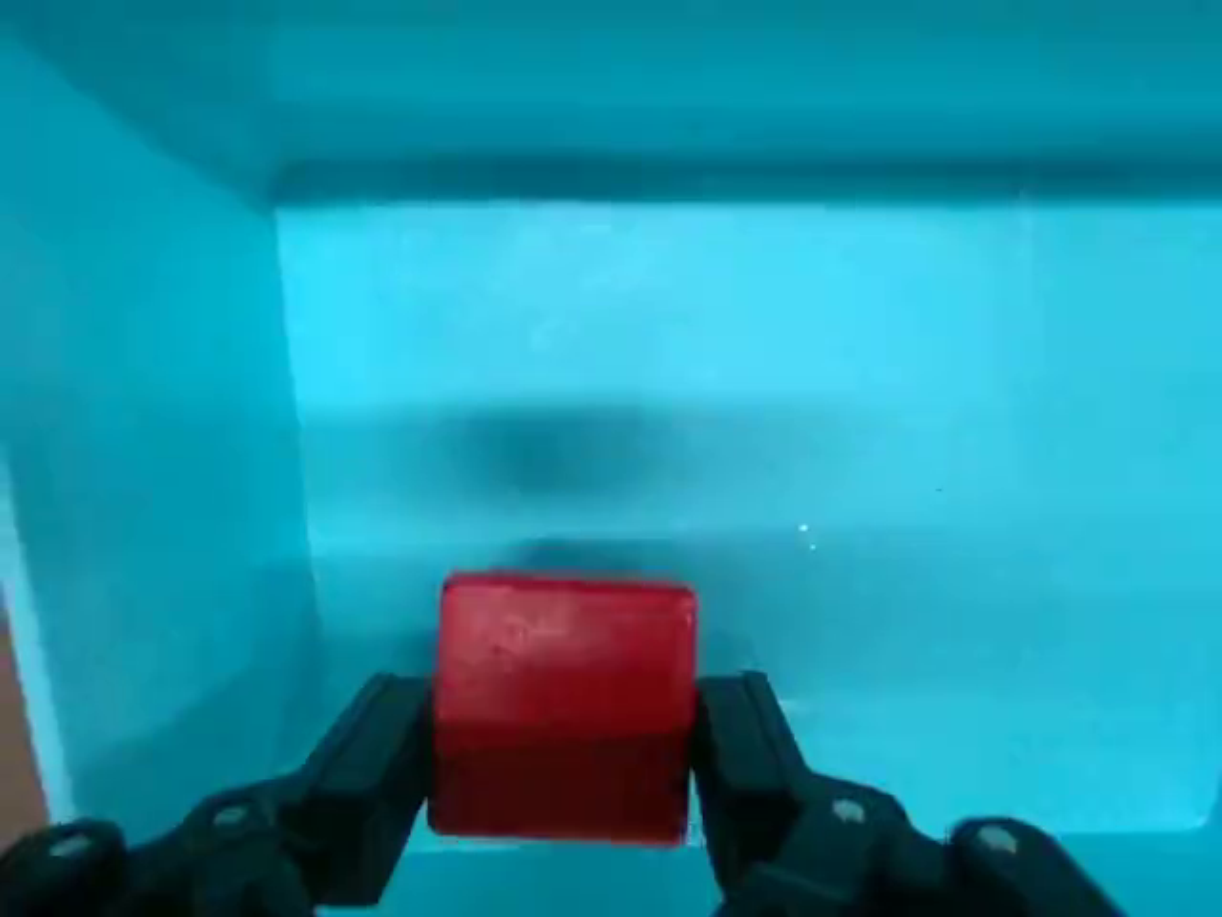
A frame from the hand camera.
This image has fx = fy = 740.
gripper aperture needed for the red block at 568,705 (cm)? about 4.5 centimeters
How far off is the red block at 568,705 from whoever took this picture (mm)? about 125 millimeters
